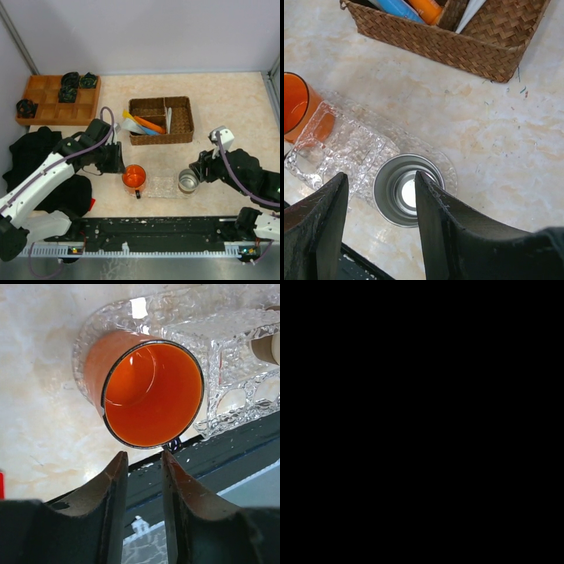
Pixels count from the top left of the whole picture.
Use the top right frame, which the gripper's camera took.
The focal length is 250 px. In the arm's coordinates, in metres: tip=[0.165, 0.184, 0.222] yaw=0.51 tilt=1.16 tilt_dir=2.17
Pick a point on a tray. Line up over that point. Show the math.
Tray: at (356, 149)
Going straight down, the gripper lands at: (416, 198)
Offset right in the picture ≈ -0.061 m
Offset up in the picture ≈ 0.053 m
Picture right, in the arm's axes = (cos(yaw), sin(yaw)) = (cos(0.51), sin(0.51)) = (0.873, 0.488)
Picture up, in the arm's axes = (-sin(yaw), cos(yaw)) = (-0.488, 0.873)
Move = offset right · picture right + offset up · picture up = -0.061 · (0.873, 0.488) + 0.053 · (-0.488, 0.873) = (-0.079, 0.017) m
Target = tip + move = (0.165, 0.184) + (-0.079, 0.017) = (0.086, 0.201) m
Length of the move = √((-0.079)² + 0.017²) = 0.081 m
Already lined up (within 0.02 m)? 0.081 ≥ 0.02, so no
